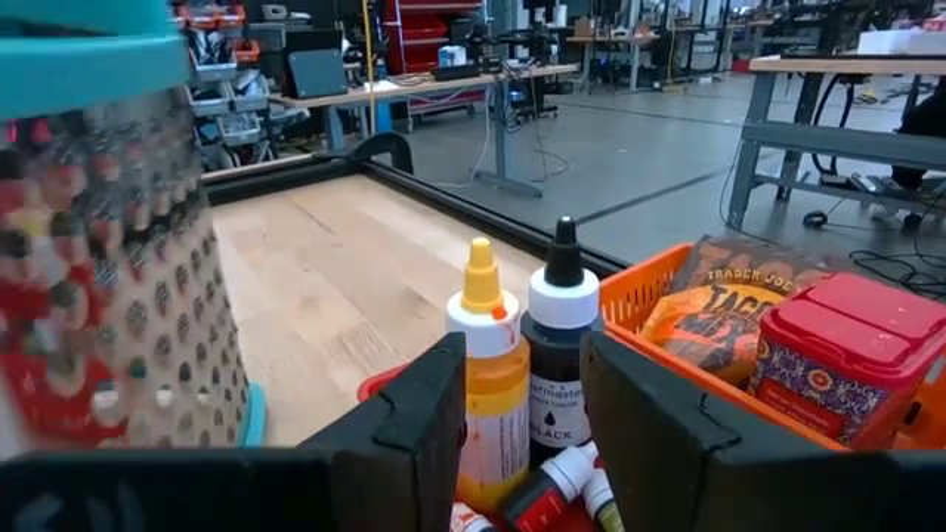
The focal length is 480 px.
Cropping slivers off the image's upper edge, which object is lost sooner, the yellow bottle at (x=484, y=309) or the red squeeze bottle at (x=534, y=507)?
Options: the red squeeze bottle | the yellow bottle
Answer: the yellow bottle
Tearing strips off a print of this image starting at its bottom, which of the red squeeze bottle at (x=534, y=507) or the yellow bottle at (x=484, y=309) is torn away first?
Options: the yellow bottle | the red squeeze bottle
Answer: the red squeeze bottle
